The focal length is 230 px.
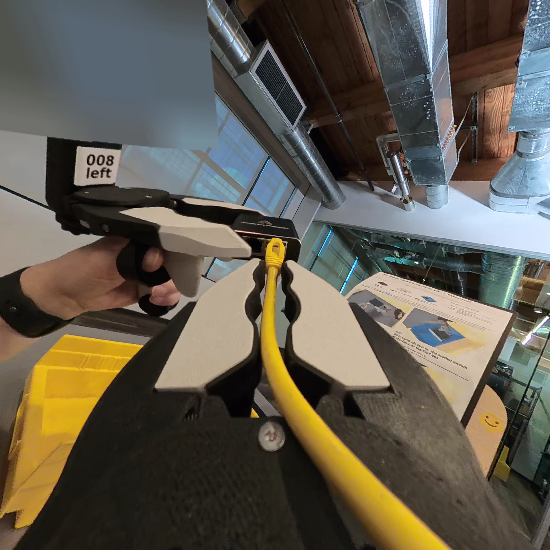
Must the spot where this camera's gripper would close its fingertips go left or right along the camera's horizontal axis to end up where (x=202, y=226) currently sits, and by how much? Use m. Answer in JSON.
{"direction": "left", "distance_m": 0.043}

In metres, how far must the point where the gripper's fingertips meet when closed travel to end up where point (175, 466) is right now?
0.110

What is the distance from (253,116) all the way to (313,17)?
3.694ft

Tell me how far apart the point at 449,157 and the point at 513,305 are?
414.8 centimetres

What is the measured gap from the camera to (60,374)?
0.364 metres

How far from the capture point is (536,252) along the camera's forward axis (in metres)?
2.059

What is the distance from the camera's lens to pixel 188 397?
62 millimetres

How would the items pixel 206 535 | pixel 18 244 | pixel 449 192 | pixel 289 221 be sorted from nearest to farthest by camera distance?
1. pixel 206 535
2. pixel 289 221
3. pixel 18 244
4. pixel 449 192

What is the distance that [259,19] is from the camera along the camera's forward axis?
235.4 cm

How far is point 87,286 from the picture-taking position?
0.193 m

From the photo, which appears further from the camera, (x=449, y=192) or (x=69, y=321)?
(x=449, y=192)

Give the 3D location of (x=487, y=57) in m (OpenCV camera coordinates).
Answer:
(1.597, -1.640, 1.737)

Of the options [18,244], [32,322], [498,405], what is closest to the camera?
[32,322]

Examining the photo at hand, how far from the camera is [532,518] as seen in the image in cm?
289.9

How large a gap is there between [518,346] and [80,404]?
661.0 centimetres

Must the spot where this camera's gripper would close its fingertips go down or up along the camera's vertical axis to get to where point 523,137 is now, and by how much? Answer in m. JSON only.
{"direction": "up", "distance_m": 1.010}

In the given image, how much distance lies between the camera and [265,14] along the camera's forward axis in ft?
7.492

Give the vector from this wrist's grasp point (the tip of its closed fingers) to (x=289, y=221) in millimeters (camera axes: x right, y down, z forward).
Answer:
(13, -35, 35)

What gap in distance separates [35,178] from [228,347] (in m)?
2.927

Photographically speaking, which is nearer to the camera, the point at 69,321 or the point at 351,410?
the point at 351,410

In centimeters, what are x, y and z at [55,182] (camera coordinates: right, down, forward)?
(-16.6, -7.0, 17.5)

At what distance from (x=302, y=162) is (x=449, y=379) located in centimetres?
306.6

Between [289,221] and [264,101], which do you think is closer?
[289,221]

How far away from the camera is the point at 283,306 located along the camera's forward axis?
3.921 m

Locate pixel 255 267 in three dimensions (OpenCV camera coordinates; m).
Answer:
(-0.010, -0.004, 0.119)

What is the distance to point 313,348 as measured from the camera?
7.5cm

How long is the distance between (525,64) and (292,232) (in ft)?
7.076
